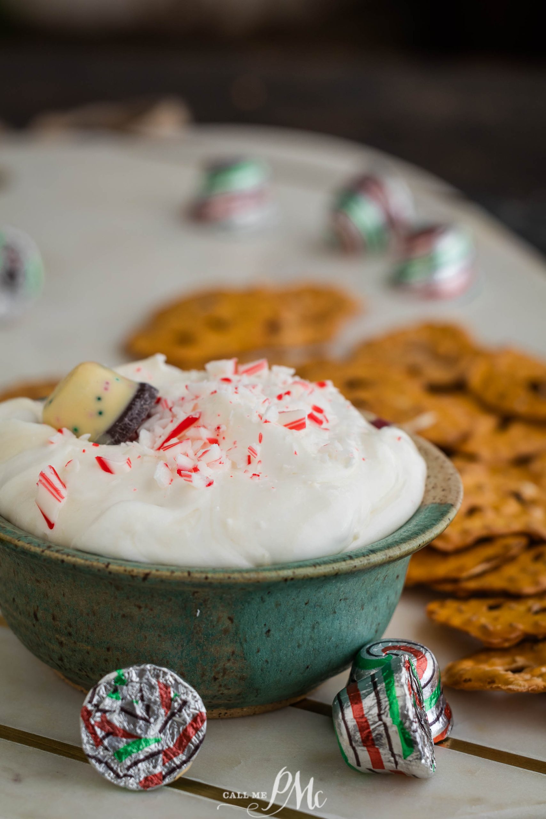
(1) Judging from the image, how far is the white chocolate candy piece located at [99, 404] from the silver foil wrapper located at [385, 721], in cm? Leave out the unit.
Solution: 9.5
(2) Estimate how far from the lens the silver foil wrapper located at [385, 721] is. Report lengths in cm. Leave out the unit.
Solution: 28.3
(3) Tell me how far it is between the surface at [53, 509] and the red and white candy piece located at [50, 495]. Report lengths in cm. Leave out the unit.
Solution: 0.3
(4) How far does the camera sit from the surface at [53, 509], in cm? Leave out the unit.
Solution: 28.7
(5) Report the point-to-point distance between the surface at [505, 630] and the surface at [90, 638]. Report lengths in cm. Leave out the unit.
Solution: 10.6
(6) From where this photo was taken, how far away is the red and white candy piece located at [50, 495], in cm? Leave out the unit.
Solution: 28.7
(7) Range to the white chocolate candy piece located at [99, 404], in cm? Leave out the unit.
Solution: 31.1
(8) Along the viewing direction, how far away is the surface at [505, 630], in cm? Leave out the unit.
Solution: 33.5
